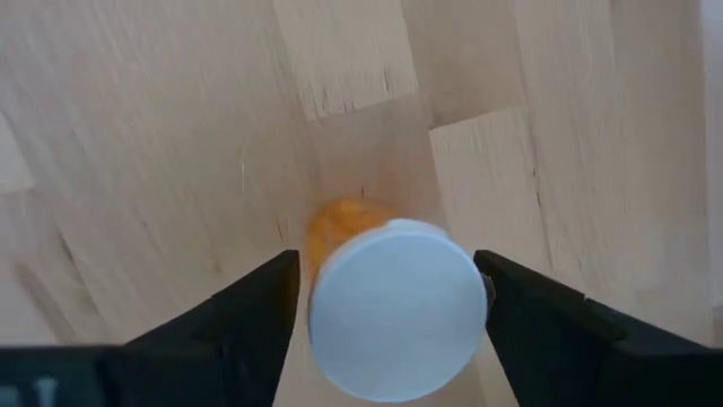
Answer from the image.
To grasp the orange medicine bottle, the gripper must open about 42 mm.
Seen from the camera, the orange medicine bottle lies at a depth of 82 mm.
